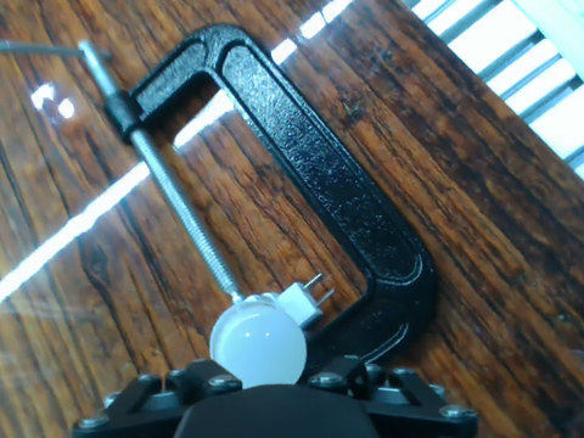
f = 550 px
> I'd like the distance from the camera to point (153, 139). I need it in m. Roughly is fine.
approximately 0.46 m
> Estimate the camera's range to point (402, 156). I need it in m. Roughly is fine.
approximately 0.38 m
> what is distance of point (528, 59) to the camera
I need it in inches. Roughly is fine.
approximately 14 in
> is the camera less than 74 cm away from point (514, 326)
yes
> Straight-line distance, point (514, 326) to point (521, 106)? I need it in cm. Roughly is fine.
approximately 14 cm
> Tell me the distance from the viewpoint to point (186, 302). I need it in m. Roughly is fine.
approximately 0.43 m
